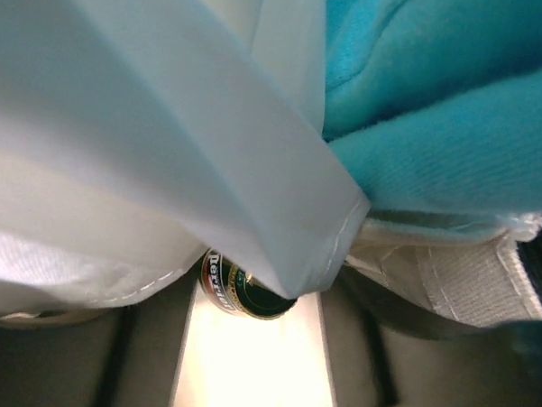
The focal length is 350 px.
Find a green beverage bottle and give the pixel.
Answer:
[243, 291]

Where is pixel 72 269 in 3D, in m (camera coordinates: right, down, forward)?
(-0.035, 0.012, 0.062)

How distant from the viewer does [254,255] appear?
6.4 cm

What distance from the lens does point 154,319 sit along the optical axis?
0.311 feet

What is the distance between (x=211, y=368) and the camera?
0.973 feet

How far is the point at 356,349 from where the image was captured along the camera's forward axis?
7.5 cm

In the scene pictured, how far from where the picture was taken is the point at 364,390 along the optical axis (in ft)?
0.226

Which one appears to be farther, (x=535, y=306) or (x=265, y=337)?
(x=265, y=337)

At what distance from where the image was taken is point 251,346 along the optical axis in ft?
0.991

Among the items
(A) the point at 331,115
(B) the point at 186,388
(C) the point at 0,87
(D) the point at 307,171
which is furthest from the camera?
(B) the point at 186,388

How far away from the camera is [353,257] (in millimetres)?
122

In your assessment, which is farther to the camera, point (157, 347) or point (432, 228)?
point (157, 347)

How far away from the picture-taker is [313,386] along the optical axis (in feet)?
0.865

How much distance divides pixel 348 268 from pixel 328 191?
5.2 cm

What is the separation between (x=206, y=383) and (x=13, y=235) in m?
0.282

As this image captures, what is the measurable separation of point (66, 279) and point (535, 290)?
87 millimetres

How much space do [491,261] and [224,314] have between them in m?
0.264

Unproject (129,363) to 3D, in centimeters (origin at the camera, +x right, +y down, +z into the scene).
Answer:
(-3.2, 3.6, 7.8)
